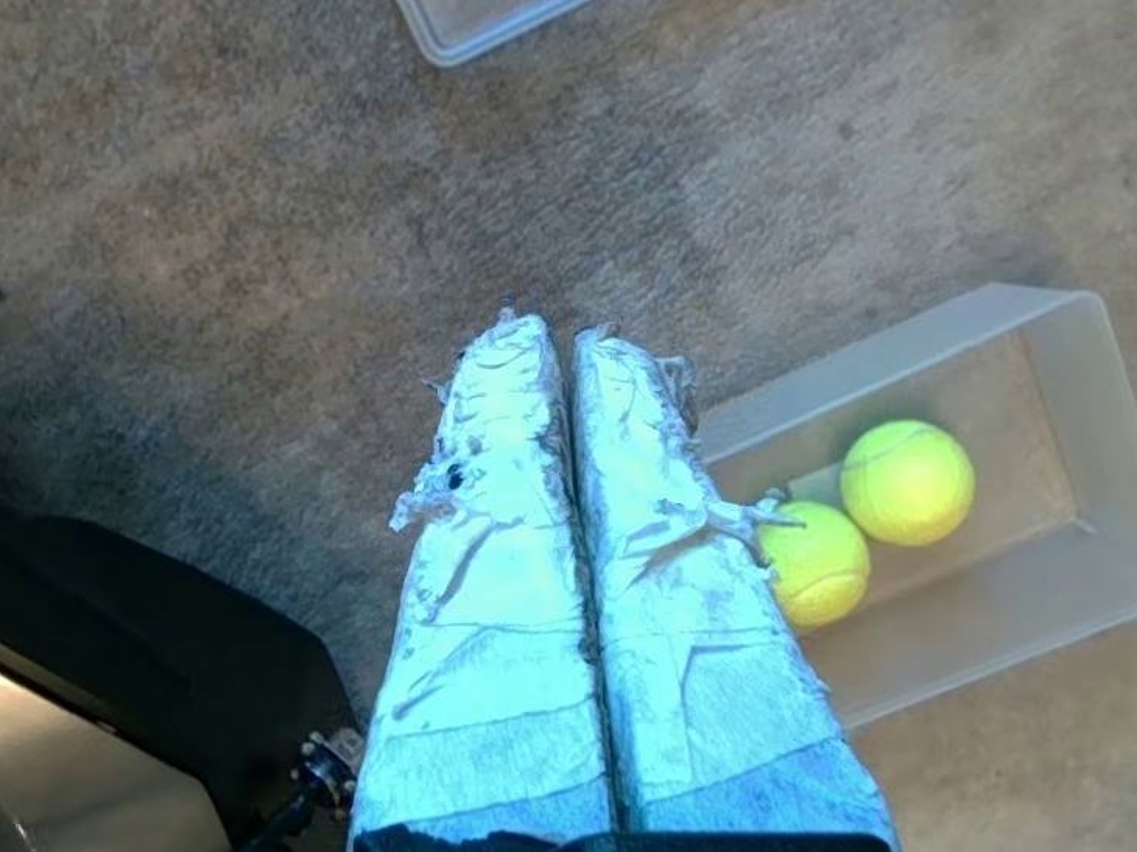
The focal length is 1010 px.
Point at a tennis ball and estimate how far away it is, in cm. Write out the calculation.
Pixel: (904, 480)
Endpoints: (840, 483), (974, 483)
Size in the image = 974 − 840 = 134 px
Physical size ≈ 6.4 cm
Distance from the camera = focal length × physical size / size in the image = 1010 × 6.4 / 134 = 48.2 cm
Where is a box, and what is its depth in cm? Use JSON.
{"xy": [1056, 594], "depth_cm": 54.4}
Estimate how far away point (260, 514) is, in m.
0.579
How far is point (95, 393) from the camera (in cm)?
55.7
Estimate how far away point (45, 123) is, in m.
0.510
